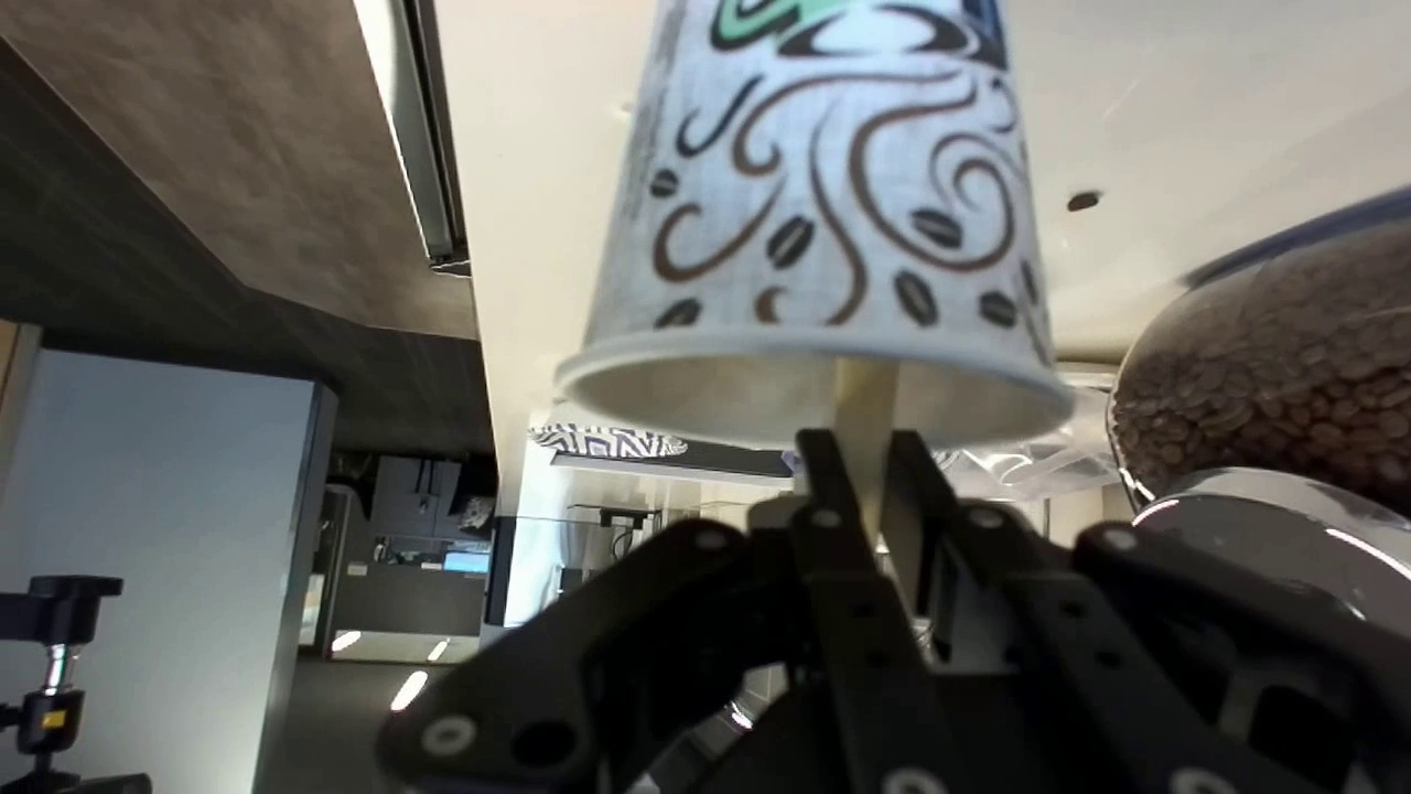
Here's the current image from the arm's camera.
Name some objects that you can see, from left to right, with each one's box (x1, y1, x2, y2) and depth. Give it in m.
black camera clamp: [0, 576, 151, 794]; 0.476 m
clear plastic bag: [938, 389, 1120, 502]; 0.473 m
coffee bean jar: [1108, 221, 1411, 516]; 0.261 m

